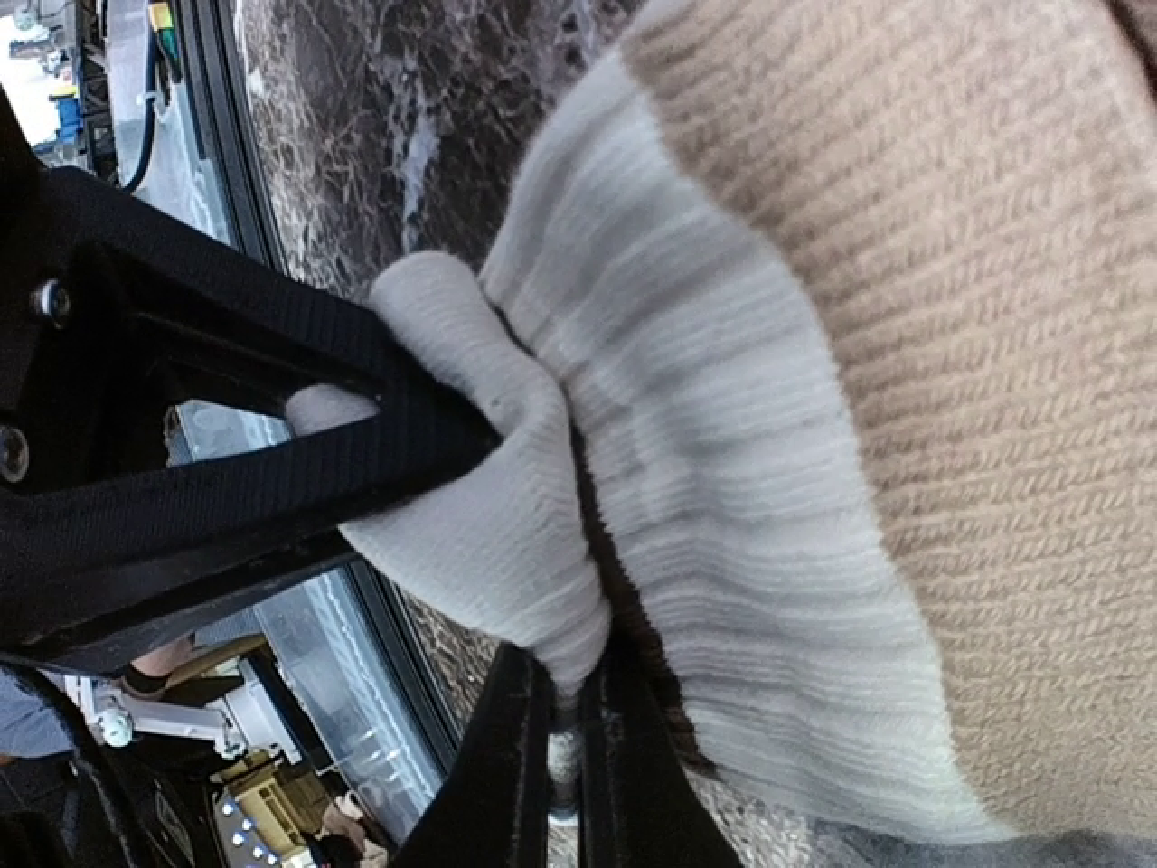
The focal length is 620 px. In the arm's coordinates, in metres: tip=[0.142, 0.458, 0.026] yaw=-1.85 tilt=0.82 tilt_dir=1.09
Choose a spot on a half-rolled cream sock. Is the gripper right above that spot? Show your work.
Half-rolled cream sock: pixel (489, 550)
Spot straight below the gripper: (604, 631)
Offset right in the image: about -0.003 m
Offset up in the image: about 0.021 m
Image right, in the arm's axes = (cos(yaw), sin(yaw)) = (cos(-1.85), sin(-1.85)) = (-0.276, -0.961)
Image up, in the arm's axes = (-sin(yaw), cos(yaw)) = (0.961, -0.276)
Move = offset right * image right + offset up * image up = -0.003 * (-0.276, -0.961) + 0.021 * (0.961, -0.276) = (0.021, -0.003) m
New position = tip + move = (0.142, 0.458) + (0.021, -0.003) = (0.163, 0.455) m
Length of the move = sqrt(0.021^2 + (-0.003)^2) = 0.021 m
Lined up (within 0.02 m)? 0.021 >= 0.02, so no
